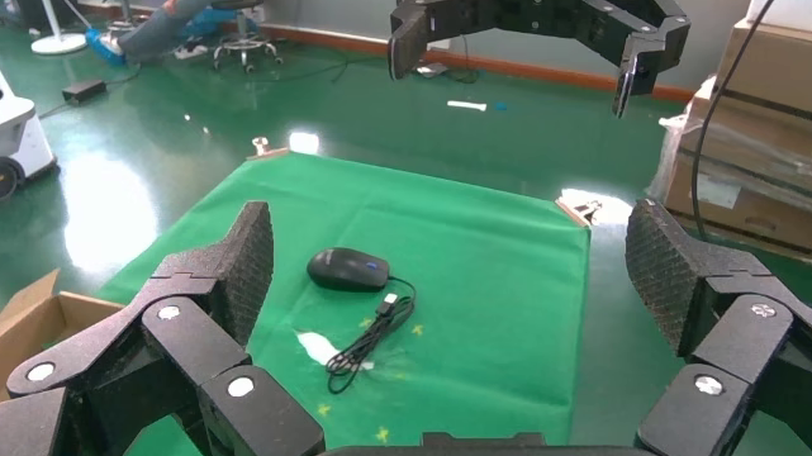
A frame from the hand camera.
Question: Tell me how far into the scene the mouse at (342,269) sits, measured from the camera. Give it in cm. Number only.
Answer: 70.3

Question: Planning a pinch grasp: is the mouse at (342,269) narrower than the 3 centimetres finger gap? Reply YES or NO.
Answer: NO.

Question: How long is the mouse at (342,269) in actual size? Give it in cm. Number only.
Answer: 10.3

